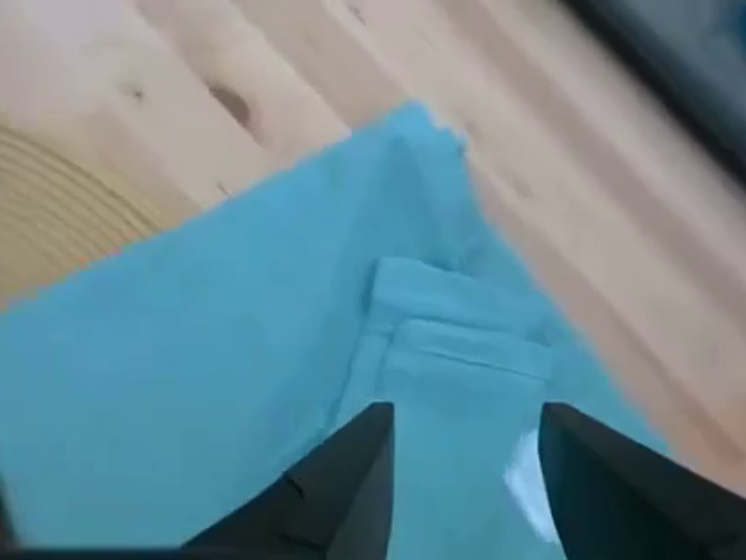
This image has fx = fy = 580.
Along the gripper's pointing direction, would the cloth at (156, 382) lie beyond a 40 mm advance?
Yes.

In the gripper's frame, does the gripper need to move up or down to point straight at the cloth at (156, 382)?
down

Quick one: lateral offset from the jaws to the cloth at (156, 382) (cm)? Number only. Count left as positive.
10.7

